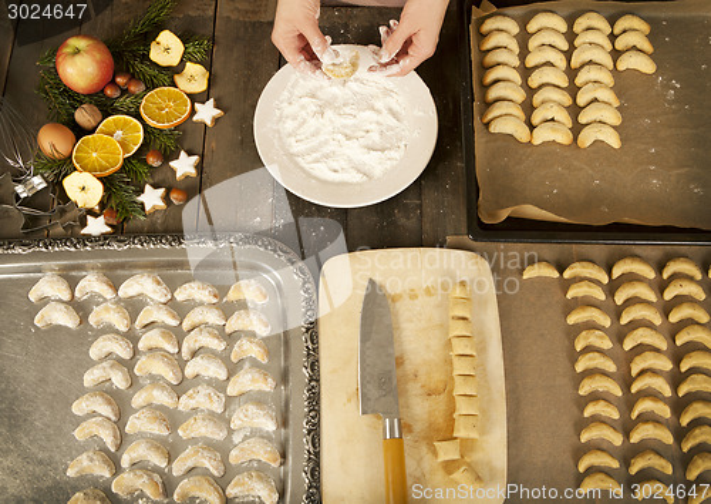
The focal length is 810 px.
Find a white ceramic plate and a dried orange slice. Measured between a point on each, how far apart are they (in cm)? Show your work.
White ceramic plate: at (346, 190), depth: about 100.1 cm
Dried orange slice: at (97, 155), depth: about 102.6 cm
Gap in the image plane: about 31.8 cm
Depth gap = 102.6 - 100.1 = 2.5 cm
Total distance = sqrt(gap in the image plane^2 + depth gap^2) = sqrt(31.8^2 + 2.5^2) = 31.9 cm
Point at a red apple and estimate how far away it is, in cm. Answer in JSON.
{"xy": [84, 64], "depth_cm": 103.1}
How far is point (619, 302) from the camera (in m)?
0.97
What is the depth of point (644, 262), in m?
0.98
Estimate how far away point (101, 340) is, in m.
0.97
